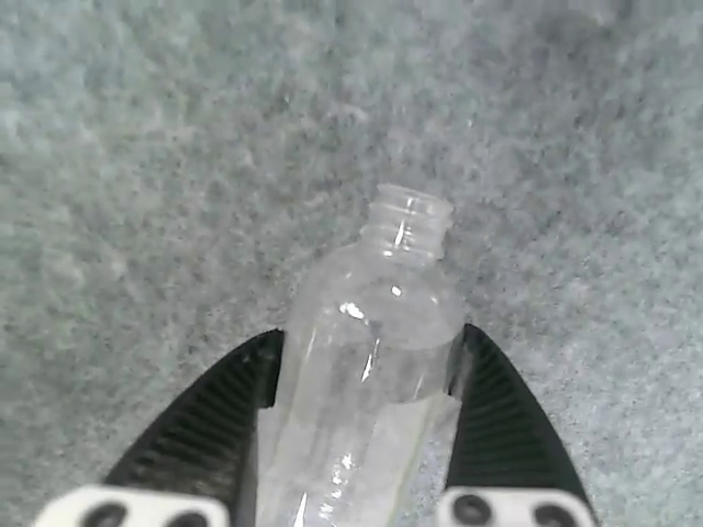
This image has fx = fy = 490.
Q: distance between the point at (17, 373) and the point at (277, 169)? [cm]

9.4 cm

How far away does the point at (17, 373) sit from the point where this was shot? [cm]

14.1 cm

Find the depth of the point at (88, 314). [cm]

13.9 cm

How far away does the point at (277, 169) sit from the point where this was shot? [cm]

13.7 cm

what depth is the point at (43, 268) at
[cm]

13.3 cm

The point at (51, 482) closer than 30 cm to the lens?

Yep

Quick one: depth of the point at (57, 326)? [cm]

13.9 cm

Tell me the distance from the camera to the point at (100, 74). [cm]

12.2 cm

